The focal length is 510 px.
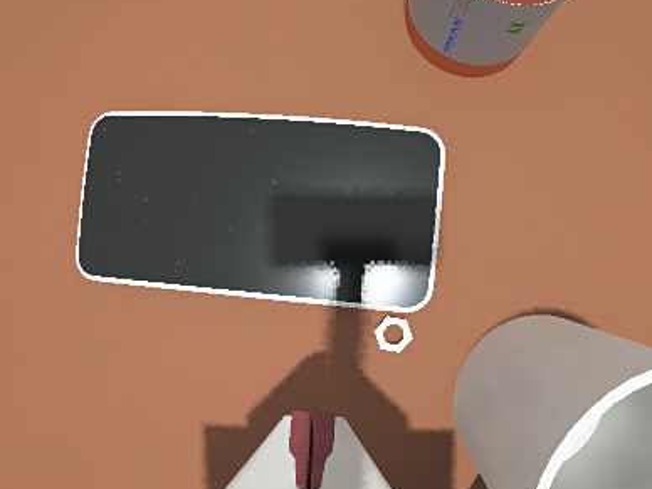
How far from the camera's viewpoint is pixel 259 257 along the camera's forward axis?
0.648 feet

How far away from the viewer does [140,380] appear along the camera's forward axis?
0.208 meters

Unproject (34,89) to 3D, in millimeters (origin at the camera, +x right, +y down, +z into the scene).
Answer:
(-141, -77, 215)

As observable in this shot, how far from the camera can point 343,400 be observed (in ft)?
0.664

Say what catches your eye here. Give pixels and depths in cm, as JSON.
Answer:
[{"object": "phone", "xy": [262, 207], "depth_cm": 19.8}, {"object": "nut", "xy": [400, 341], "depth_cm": 19.5}, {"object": "mug", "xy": [619, 476], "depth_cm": 15.6}]

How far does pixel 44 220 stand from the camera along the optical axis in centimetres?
21.3

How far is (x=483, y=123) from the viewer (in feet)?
0.660

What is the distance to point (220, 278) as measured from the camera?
198mm

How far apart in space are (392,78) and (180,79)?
0.296 feet

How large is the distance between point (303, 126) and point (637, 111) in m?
0.149

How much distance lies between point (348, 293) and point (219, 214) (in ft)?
0.194

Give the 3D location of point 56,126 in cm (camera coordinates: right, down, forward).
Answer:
(-12.5, -5.6, 21.3)

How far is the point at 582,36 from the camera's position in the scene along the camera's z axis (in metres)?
0.199

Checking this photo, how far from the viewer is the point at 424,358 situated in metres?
0.201

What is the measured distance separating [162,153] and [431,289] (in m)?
0.121
